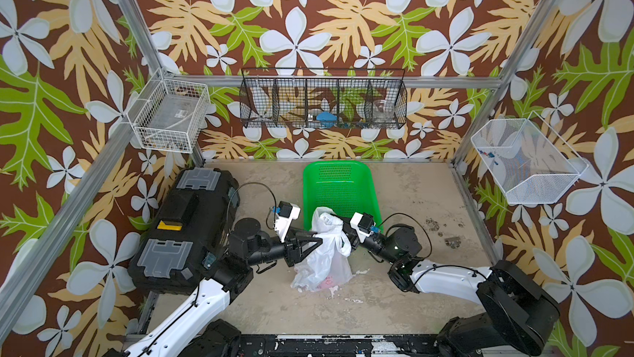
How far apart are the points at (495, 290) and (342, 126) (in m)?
0.666
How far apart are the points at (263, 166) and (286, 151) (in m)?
0.126
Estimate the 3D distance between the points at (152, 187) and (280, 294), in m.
0.559
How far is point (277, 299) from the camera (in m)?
0.857
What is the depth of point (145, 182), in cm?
86.8
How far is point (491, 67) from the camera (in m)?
0.934
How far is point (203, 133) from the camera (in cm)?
114.8
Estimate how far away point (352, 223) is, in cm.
62.5
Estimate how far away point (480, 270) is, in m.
0.511
